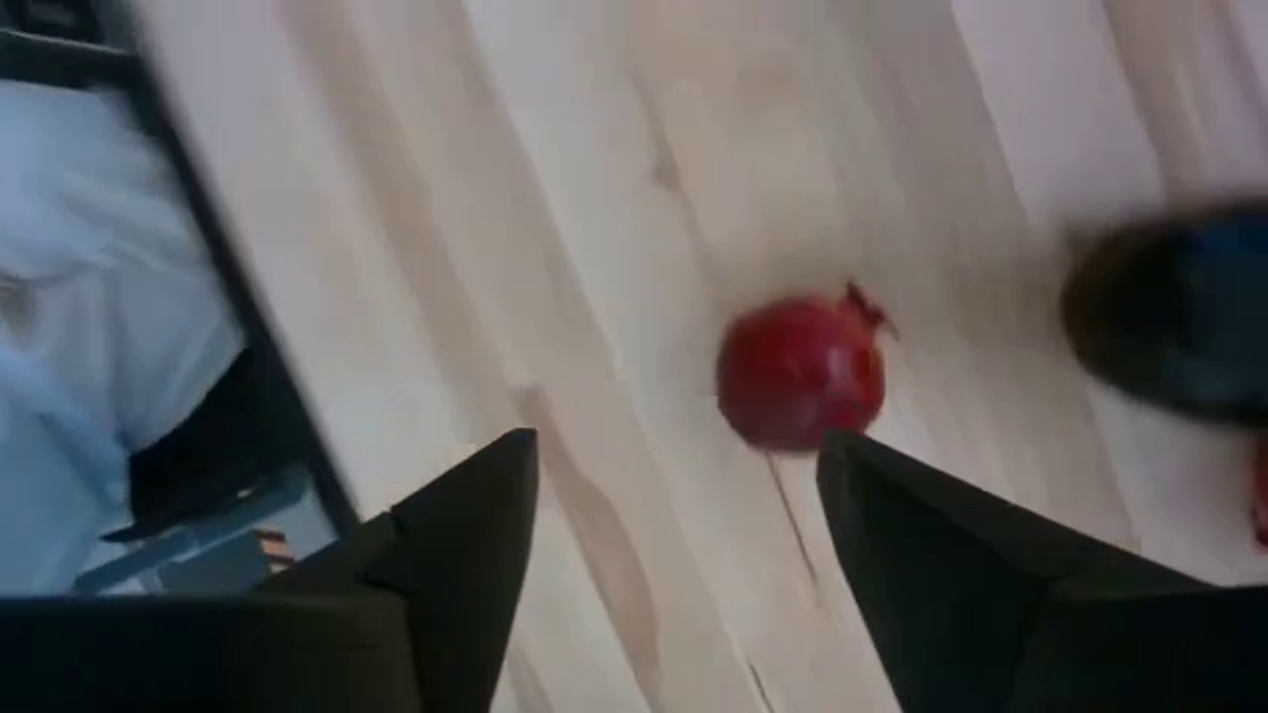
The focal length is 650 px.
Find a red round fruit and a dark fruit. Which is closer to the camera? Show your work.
Red round fruit: at (797, 373), depth: about 17.6 cm
Dark fruit: at (1171, 315), depth: about 14.1 cm
Comparison: 14.1 < 17.6
Answer: dark fruit
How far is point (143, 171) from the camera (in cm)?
27.7
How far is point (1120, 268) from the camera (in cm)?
15.4
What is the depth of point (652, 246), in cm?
21.4
